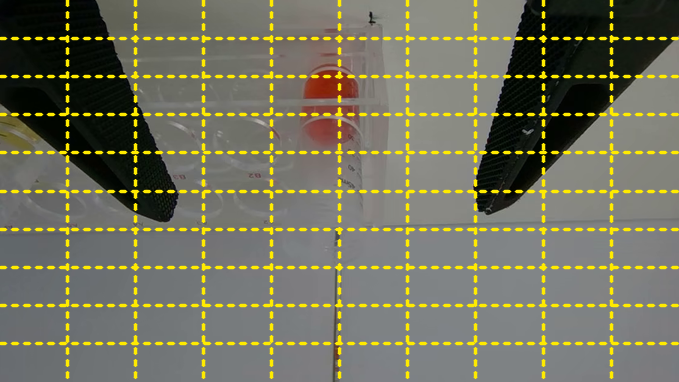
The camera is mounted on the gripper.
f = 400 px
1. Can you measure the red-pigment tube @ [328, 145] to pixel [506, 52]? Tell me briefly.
Approximately 12.1 cm.
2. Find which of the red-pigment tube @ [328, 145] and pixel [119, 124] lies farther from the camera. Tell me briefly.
the red-pigment tube @ [328, 145]
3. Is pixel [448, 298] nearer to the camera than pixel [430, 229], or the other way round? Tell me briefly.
Going with pixel [448, 298].
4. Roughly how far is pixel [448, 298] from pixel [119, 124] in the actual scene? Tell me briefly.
roughly 25.3 cm
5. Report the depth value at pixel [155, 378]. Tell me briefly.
26.5 cm from the camera.
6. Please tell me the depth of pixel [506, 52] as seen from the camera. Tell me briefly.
Around 21.7 cm.
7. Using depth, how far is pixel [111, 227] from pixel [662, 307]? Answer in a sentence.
The distance is about 43.6 cm.
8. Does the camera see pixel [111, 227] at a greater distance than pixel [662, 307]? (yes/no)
yes
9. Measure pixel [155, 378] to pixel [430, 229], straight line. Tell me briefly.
Straight line: 22.8 cm.
